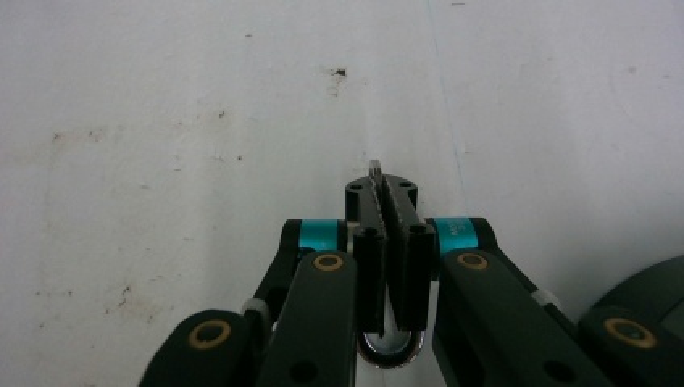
1. Depth comparison between the spot at pixel (81, 66) and the spot at pixel (26, 357): which is farther?
a. the spot at pixel (81, 66)
b. the spot at pixel (26, 357)
a.
2. Which is farther from the spot the photo was taken from, the spot at pixel (502, 244) or the spot at pixel (142, 31)?
a. the spot at pixel (502, 244)
b. the spot at pixel (142, 31)
b.
3. Compute the depth of the spot at pixel (421, 49) in camera coordinates.
a. 3.7 cm
b. 7.3 cm
c. 14.2 cm
d. 1.9 cm
c.
4. From the viewpoint of this shot, is the spot at pixel (20, 84) under 6 cm away?
a. No
b. Yes
a.
